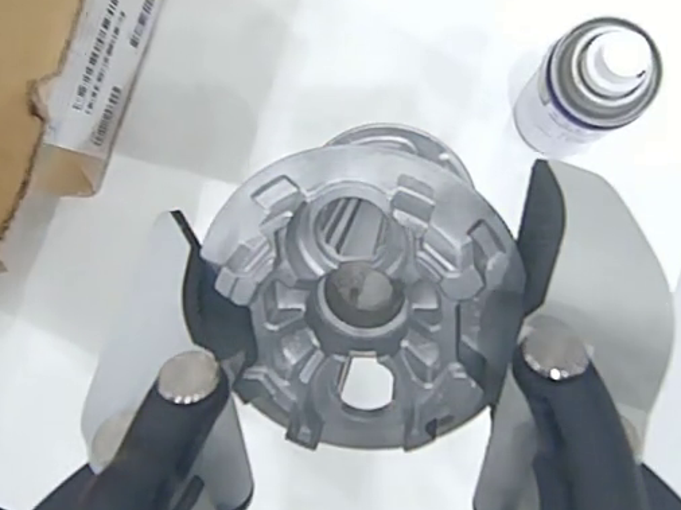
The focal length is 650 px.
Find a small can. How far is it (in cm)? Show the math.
Pixel: (598, 78)
Edge pixels: (556, 41), (615, 129)
Span in the image = √((615 − 556)² + (129 − 41)²) = 106 px
Real span ≈ 4.2 cm
Depth = focal length × real span / span in the image = 650 × 4.2 / 106 = 25.8 cm
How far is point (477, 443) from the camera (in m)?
0.355
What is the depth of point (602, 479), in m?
0.073
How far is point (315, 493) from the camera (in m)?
0.359
